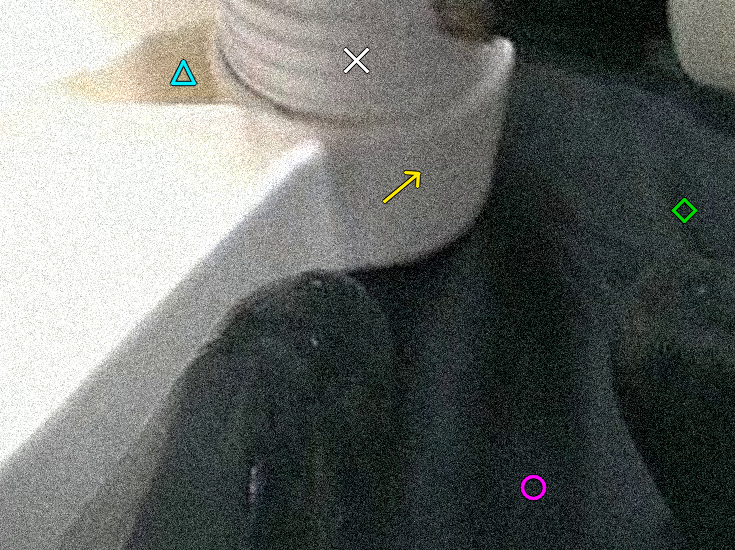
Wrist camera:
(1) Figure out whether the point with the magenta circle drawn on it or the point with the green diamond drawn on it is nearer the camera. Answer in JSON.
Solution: {"value": "point with the magenta circle drawn on it"}
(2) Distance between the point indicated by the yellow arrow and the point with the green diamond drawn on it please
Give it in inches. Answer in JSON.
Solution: {"value_in": 2.6}
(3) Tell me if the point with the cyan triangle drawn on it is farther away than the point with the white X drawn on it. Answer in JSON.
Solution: {"value": true}
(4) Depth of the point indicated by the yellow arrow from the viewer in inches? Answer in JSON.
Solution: {"value_in": 6.9}
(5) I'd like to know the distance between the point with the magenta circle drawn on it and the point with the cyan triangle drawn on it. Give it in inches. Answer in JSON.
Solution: {"value_in": 4.1}
